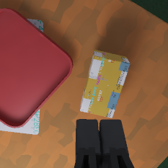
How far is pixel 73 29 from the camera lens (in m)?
0.391

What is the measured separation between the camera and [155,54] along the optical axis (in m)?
0.407

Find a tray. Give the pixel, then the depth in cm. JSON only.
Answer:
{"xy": [12, 68], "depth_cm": 42.4}

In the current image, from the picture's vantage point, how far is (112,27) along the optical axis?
0.387 m

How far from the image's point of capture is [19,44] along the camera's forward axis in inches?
15.83

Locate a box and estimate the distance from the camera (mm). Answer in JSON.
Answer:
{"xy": [104, 83], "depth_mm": 384}
